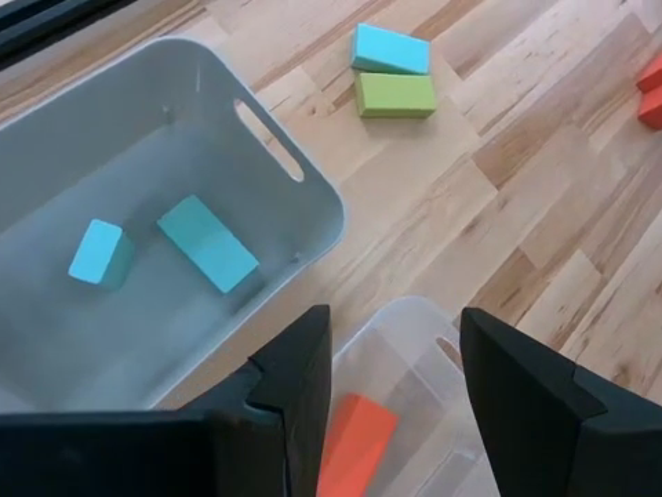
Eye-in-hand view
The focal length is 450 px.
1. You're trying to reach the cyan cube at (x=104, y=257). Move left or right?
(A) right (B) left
(B)
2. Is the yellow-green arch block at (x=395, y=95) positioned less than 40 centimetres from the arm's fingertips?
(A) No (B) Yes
(B)
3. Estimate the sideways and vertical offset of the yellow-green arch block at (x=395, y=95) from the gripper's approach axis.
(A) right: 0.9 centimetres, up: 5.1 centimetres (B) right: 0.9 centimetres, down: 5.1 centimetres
(A)
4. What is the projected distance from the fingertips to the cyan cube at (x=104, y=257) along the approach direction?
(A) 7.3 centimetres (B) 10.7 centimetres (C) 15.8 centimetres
(B)
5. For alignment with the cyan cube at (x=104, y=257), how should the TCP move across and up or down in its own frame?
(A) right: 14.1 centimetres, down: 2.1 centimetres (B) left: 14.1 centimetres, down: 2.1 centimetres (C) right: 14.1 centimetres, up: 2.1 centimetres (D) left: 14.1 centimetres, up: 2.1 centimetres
(B)
